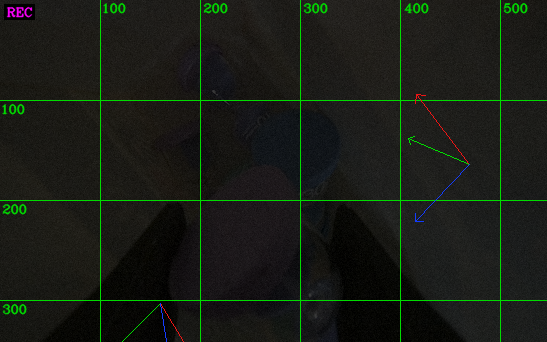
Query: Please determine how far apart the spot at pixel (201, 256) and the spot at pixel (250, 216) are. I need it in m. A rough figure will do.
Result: 0.02 metres.
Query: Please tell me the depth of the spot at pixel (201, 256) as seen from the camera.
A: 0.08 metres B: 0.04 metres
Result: A
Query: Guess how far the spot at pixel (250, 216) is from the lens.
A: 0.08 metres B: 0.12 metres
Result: A
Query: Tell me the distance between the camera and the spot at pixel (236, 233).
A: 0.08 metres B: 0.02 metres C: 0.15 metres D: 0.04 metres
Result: A
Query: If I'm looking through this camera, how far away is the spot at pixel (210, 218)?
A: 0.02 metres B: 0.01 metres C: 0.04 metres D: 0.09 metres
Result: D
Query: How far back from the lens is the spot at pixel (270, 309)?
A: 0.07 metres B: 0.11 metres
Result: A
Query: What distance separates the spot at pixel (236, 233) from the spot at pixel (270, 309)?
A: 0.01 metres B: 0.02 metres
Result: B
